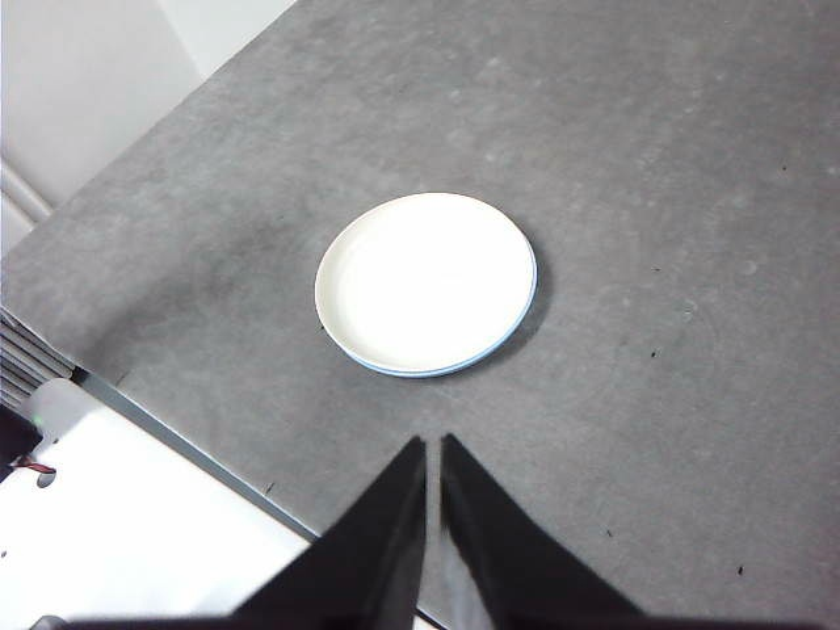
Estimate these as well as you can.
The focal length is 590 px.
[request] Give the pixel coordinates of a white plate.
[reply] <423, 281>
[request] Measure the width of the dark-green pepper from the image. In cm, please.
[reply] dark-green pepper not visible
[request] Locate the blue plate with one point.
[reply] <525, 299>
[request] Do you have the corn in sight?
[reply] no
